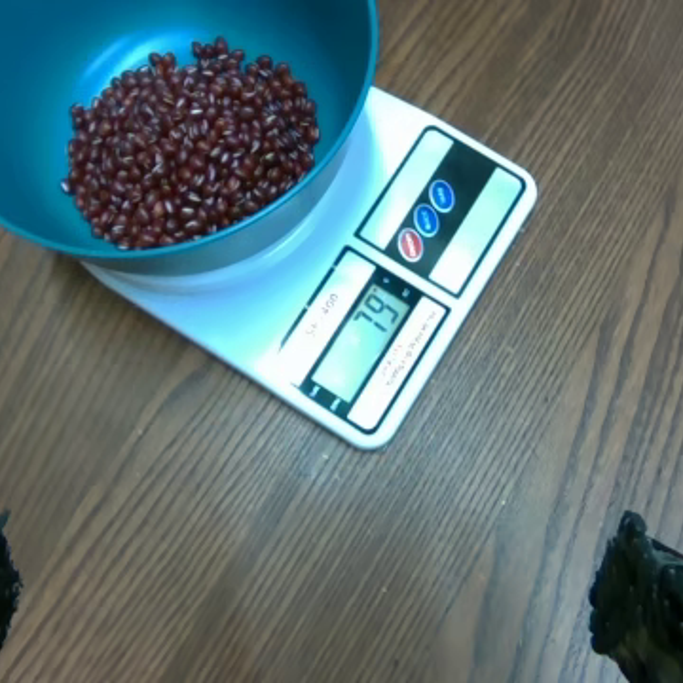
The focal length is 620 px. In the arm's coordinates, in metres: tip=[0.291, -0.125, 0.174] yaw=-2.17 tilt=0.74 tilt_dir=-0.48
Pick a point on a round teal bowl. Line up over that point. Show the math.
Round teal bowl: pixel (31, 55)
Where the gripper would land: (357, 532)
Gap right in the picture ≈ -0.137 m
Gap up in the picture ≈ 0.198 m
Picture right, in the arm's axes = (cos(yaw), sin(yaw)) = (cos(-2.17), sin(-2.17)) = (-0.564, -0.826)
Picture up, in the arm's axes = (-sin(yaw), cos(yaw)) = (0.826, -0.564)
Move = gap right × picture right + gap up × picture up = -0.137 × (-0.564, -0.826) + 0.198 × (0.826, -0.564) = (0.241, 0.001) m
New position = tip + move = (0.291, -0.125) + (0.241, 0.001) = (0.532, -0.124) m
Distance to move = √(0.241² + 0.001²) = 0.241 m
Lined up to begin with (within 0.02 m)? 0.241 ≥ 0.02, so no
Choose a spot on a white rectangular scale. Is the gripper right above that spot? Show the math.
White rectangular scale: pixel (329, 315)
Where the gripper would land: (357, 532)
Gap right in the picture ≈ -0.010 m
Gap up in the picture ≈ 0.093 m
Picture right, in the arm's axes = (cos(yaw), sin(yaw)) = (cos(-2.17), sin(-2.17)) = (-0.564, -0.826)
Picture up, in the arm's axes = (-sin(yaw), cos(yaw)) = (0.826, -0.564)
Move = gap right × picture right + gap up × picture up = -0.010 × (-0.564, -0.826) + 0.093 × (0.826, -0.564) = (0.082, -0.044) m
New position = tip + move = (0.291, -0.125) + (0.082, -0.044) = (0.373, -0.169) m
Distance to move = √(0.082² + (-0.044)²) = 0.093 m
Lined up (within 0.02 m)? 0.093 ≥ 0.02, so no
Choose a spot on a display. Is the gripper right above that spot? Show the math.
Display: pixel (376, 319)
Where the gripper would land: (357, 532)
Gap right in the picture ≈ 0.010 m
Gap up in the picture ≈ 0.092 m
Picture right, in the arm's axes = (cos(yaw), sin(yaw)) = (cos(-2.17), sin(-2.17)) = (-0.564, -0.826)
Picture up, in the arm's axes = (-sin(yaw), cos(yaw)) = (0.826, -0.564)
Move = gap right × picture right + gap up × picture up = 0.010 × (-0.564, -0.826) + 0.092 × (0.826, -0.564) = (0.070, -0.060) m
New position = tip + move = (0.291, -0.125) + (0.070, -0.060) = (0.361, -0.185) m
Distance to move = √(0.070² + (-0.060)²) = 0.092 m
Lined up (within 0.02 m)? 0.092 ≥ 0.02, so no
